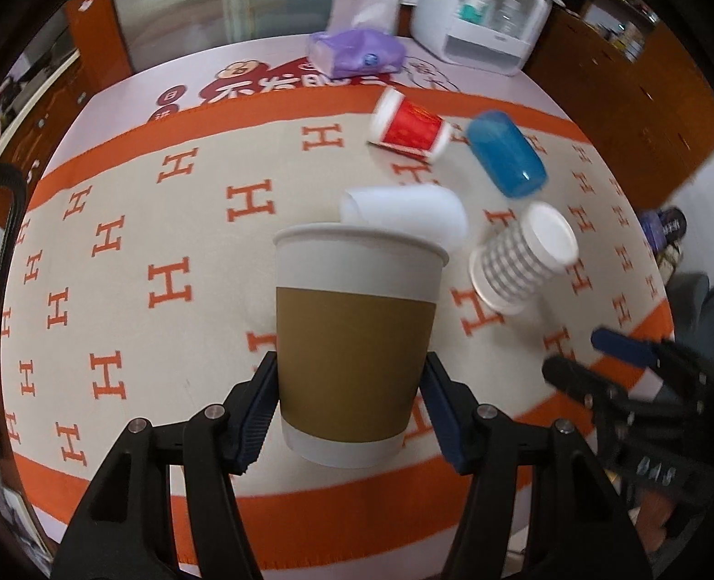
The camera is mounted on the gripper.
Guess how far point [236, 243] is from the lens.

About 233 mm.

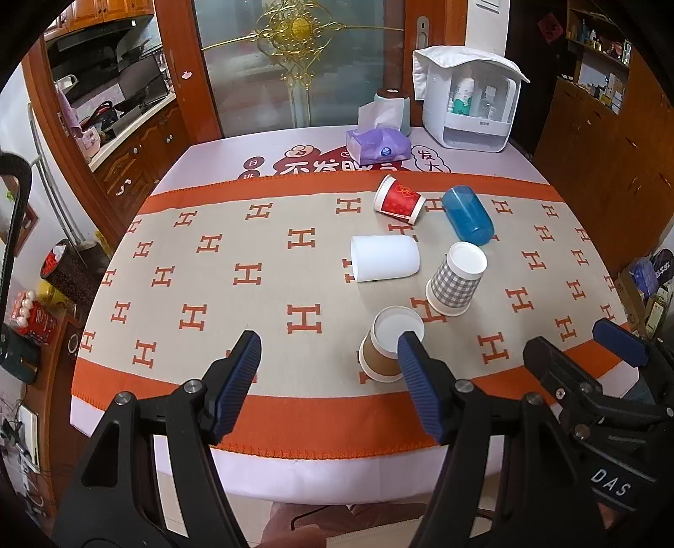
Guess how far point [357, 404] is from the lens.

About 280 mm.

